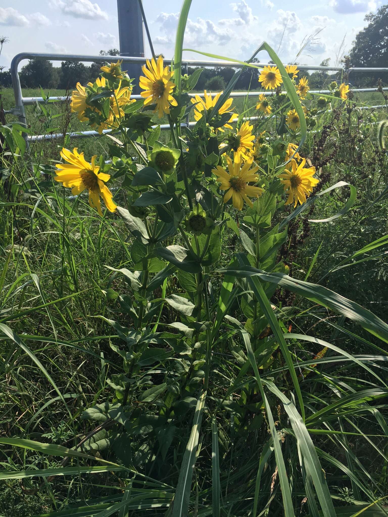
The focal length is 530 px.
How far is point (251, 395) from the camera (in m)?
1.070
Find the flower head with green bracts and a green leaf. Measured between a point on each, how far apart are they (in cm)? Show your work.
Flower head with green bracts: at (163, 158), depth ≈ 89.0 cm
Green leaf: at (316, 197), depth ≈ 107.9 cm
Gap in the image plane ≈ 30.1 cm
Depth gap = 107.9 − 89.0 = 18.9 cm
Straight-line distance = √(gap in the image plane² + depth gap²) = √(30.1² + 18.9²) = 35.5 cm
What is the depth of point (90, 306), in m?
1.323
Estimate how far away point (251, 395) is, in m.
1.070
